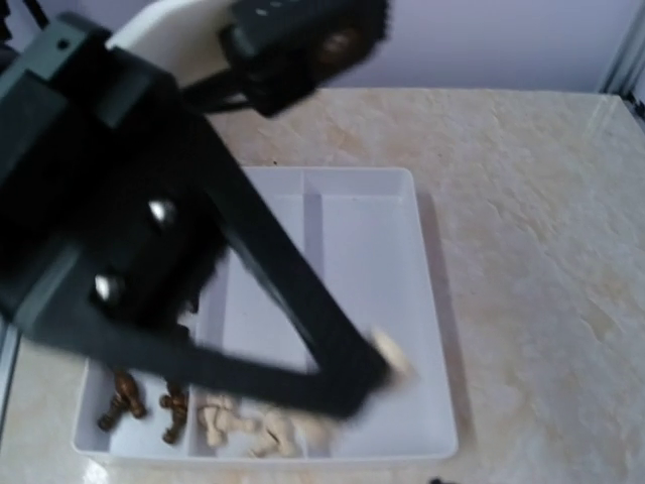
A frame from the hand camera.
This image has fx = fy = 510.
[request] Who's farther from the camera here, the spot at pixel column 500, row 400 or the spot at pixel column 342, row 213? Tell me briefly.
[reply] I think the spot at pixel column 342, row 213.
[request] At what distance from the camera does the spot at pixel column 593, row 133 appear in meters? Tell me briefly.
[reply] 0.587 m.
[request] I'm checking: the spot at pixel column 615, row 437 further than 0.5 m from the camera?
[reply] no
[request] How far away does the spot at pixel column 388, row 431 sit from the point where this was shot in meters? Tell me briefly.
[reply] Around 0.368 m.
